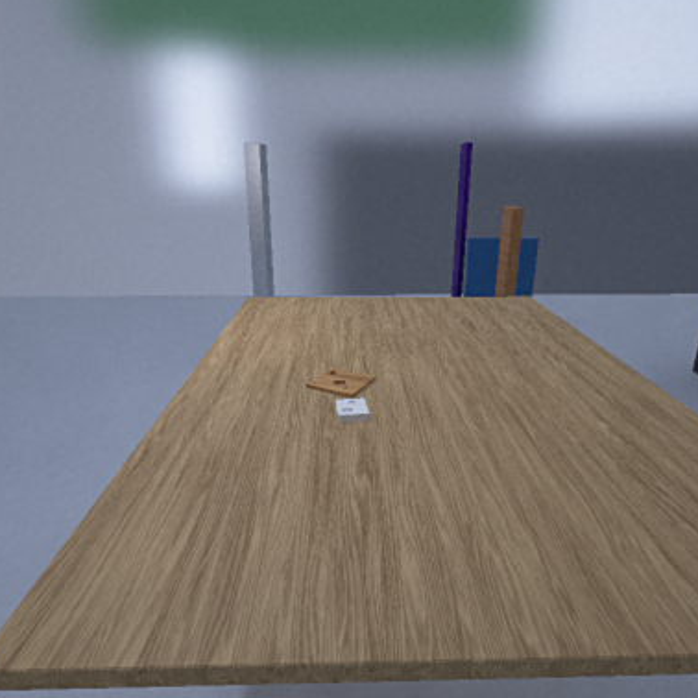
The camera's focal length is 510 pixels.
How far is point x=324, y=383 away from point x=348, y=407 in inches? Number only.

6.1

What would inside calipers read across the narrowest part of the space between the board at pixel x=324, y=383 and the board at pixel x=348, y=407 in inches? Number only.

1.5

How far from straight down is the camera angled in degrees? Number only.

70

